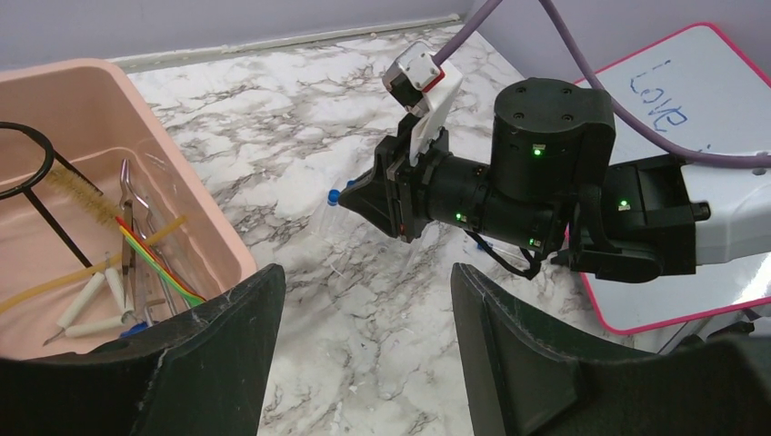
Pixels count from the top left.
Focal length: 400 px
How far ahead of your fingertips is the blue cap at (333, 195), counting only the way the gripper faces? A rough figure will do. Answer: roughly 218 millimetres
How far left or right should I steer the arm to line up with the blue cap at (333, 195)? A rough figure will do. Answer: left 52 millimetres
